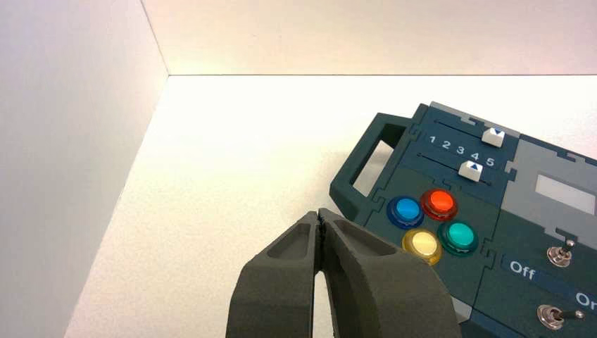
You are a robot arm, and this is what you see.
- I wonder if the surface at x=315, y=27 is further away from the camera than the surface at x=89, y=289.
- Yes.
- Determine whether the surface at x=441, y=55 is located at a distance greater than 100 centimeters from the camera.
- No.
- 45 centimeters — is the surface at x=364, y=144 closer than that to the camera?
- Yes.
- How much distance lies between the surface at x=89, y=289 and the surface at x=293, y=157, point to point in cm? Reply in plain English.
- It comes to 28.3 centimeters.
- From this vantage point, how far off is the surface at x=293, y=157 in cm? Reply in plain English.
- About 42.2 centimeters from the camera.
